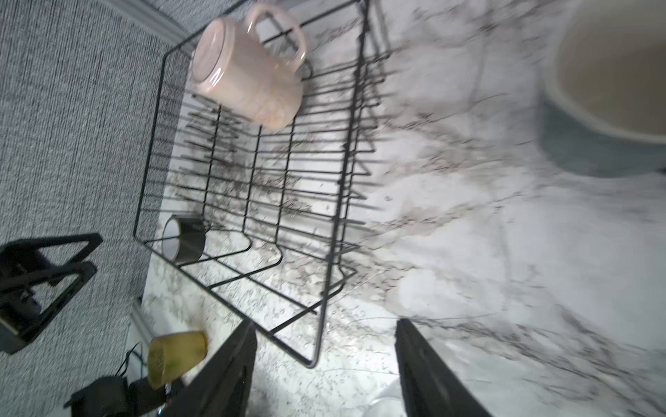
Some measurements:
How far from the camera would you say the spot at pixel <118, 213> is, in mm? About 657 millimeters
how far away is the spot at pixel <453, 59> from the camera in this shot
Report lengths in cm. About 24.3 centimeters
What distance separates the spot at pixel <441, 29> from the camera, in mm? About 254 millimeters
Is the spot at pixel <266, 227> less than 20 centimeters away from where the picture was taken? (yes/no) No
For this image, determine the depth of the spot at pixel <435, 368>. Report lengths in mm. About 68 millimeters
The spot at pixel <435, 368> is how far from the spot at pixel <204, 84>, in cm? About 29.3 centimeters
